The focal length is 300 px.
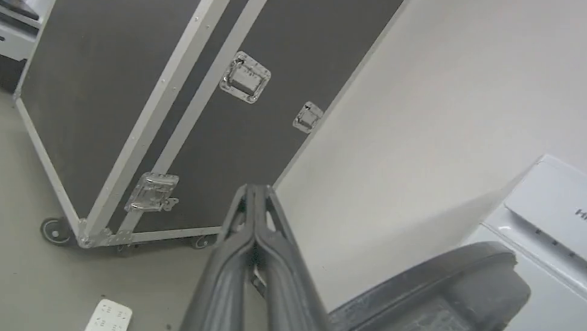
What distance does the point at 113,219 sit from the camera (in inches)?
32.36

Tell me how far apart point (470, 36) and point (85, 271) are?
1.464m

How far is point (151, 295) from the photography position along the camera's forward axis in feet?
2.989

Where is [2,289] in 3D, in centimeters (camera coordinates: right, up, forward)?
(-73.8, -31.5, 63.6)

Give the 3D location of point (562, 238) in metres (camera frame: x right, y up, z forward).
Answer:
(0.364, -0.098, 0.423)

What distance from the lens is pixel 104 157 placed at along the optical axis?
78.6 centimetres

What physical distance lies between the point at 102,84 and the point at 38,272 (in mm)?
584

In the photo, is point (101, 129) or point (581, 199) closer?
point (581, 199)

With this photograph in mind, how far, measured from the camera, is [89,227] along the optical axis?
785mm

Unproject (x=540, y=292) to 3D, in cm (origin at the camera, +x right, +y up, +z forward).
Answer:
(33.5, -17.3, 41.9)

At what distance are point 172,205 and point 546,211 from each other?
926mm

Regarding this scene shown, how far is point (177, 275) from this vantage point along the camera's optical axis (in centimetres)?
106.2

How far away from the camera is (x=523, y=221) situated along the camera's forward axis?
471 millimetres

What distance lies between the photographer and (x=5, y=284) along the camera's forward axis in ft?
2.134

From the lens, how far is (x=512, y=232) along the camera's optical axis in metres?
0.471

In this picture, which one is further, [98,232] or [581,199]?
[98,232]

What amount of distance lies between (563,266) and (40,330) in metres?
1.023

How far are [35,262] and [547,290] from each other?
115.5cm

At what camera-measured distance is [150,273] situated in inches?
39.12

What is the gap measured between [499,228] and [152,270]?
103.0 centimetres
